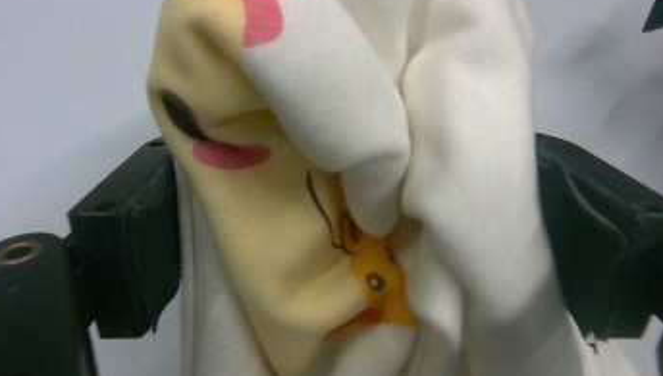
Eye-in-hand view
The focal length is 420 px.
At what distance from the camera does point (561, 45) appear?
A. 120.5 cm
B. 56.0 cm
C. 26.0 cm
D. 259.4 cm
C. 26.0 cm
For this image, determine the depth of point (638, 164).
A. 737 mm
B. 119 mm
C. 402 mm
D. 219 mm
D. 219 mm
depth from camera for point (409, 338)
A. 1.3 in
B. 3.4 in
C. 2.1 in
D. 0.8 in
B. 3.4 in
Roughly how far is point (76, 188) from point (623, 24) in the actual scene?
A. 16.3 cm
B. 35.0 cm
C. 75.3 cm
B. 35.0 cm
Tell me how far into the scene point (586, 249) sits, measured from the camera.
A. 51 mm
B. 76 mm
B. 76 mm
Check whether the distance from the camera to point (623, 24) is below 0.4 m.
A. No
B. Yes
B. Yes
